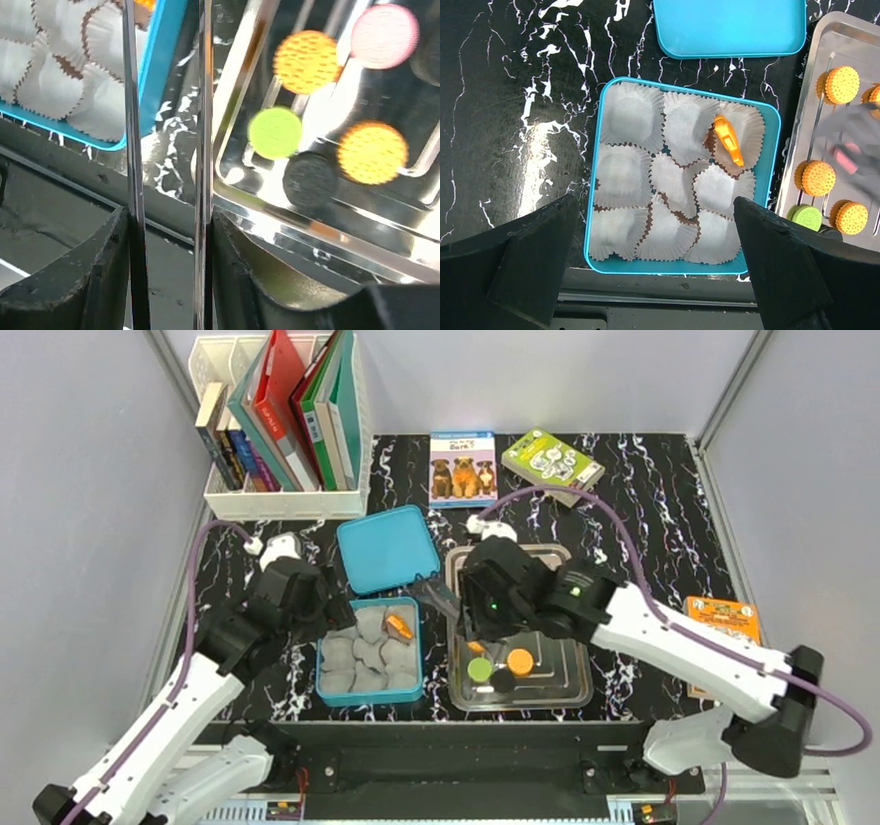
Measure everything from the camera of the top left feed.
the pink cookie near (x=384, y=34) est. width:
4 cm
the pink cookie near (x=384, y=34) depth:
28 cm
